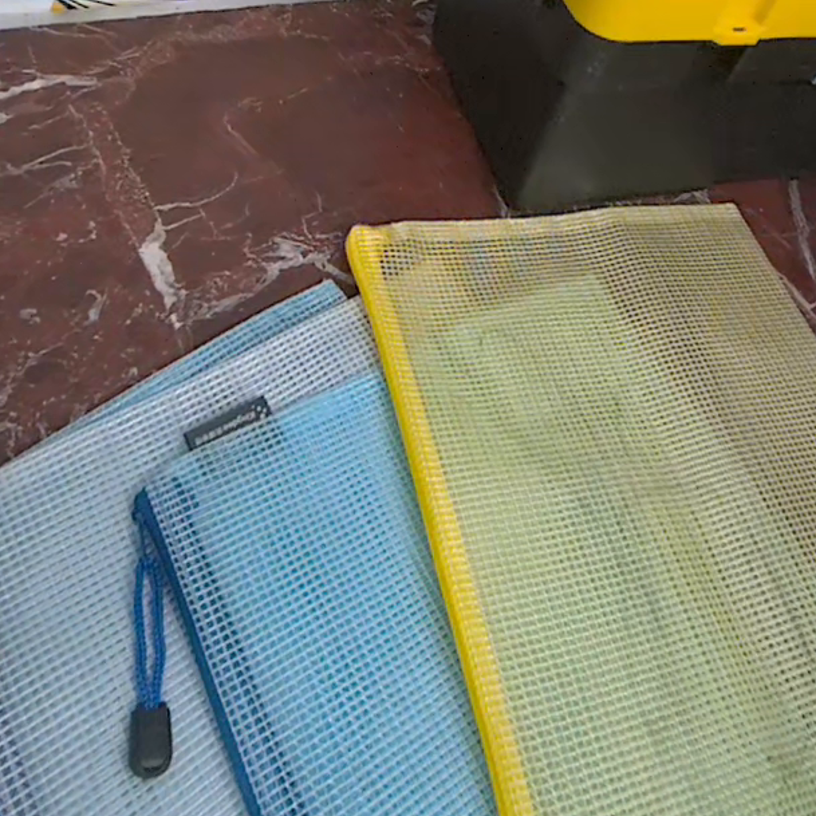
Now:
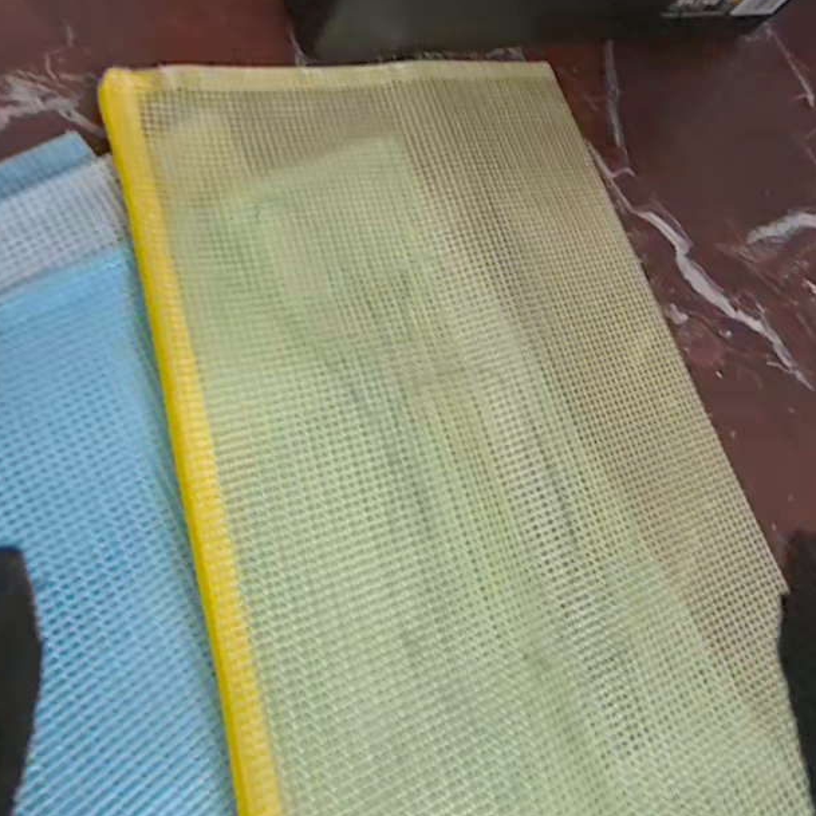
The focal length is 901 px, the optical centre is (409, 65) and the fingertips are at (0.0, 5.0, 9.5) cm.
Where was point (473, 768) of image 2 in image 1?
out of view
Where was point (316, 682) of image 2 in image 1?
[570, 757]
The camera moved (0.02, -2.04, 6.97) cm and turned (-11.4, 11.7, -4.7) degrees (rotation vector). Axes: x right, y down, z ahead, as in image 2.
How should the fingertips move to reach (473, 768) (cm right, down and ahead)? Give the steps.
Same point in image 1: out of view, so can't triangulate
Estimated depth ~ 27.9 cm
Right of the camera ~ 2.0 cm
Down from the camera ~ 20.4 cm
Offset = (right, down, depth) - fingertips = (2.0, 20.4, 27.9) - (0.0, 5.0, 9.5) = (2.0, 15.4, 18.4) cm
If I closed now, would that point be between the fingertips? no
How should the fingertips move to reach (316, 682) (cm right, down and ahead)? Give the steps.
Same point in image 1: (570, 757)
Lens distortion: small
With the camera's turn undone = (570, 757) rotated by (11.4, -11.7, 4.7) degrees = (333, 505)
Disparity in y = 505 - 682 = -177 px
Pixels from centre = 505 - 65 = 440 px
Depth = (focal length * move down - pixels from centre * move ahead) / disparity = (901 * (-2.04) - 440 * 6.97) / (-177) = (-1838.04 - 3066.8) / (-177) = -4904.84 / (-177) = 27.7 cm
Right of the camera ~ -2.9 cm
Down from the camera ~ 17.8 cm
Offset = (right, down, depth) - fingertips = (-2.9, 17.8, 27.7) - (0.0, 5.0, 9.5) = (-2.9, 12.8, 18.2) cm
If I closed now, would that point be between the fingertips? no
